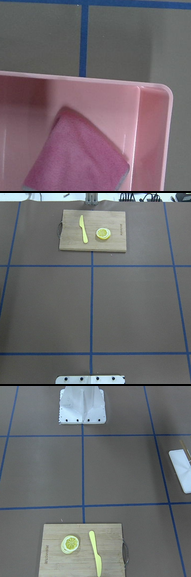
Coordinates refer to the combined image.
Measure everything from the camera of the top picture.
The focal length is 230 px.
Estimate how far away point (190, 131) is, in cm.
34.7
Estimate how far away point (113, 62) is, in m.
0.336
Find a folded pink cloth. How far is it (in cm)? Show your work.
Pixel: (74, 161)
Opposite edges: (42, 148), (119, 187)
Apparent size = sqrt((119 - 42)**2 + (187 - 148)**2) = 86 px
Physical size ~ 12.5 cm
Distance from the camera = focal length * physical size / apparent size = 230 * 12.5 / 86 = 33.4 cm
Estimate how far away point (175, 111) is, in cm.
34.4
